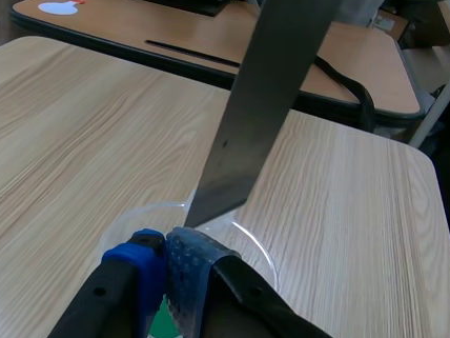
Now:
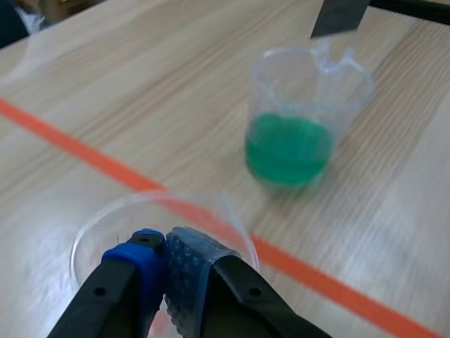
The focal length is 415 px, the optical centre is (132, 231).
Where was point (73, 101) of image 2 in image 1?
out of view
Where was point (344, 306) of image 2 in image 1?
out of view
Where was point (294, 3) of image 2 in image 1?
[152, 87]
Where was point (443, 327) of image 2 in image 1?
out of view
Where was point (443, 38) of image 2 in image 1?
[307, 129]
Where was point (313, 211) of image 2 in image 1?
out of view
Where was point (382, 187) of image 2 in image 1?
out of view
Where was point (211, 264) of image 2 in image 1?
on the gripper
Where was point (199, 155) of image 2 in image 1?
out of view
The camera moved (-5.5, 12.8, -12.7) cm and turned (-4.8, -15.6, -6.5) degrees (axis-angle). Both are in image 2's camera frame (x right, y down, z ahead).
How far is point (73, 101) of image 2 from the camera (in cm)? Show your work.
Match in image 1: out of view, so can't triangulate
Depth by eye ≈ 46.1 cm
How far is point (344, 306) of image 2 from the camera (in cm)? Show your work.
Match in image 1: out of view, so can't triangulate
Depth by eye ≈ 28.9 cm
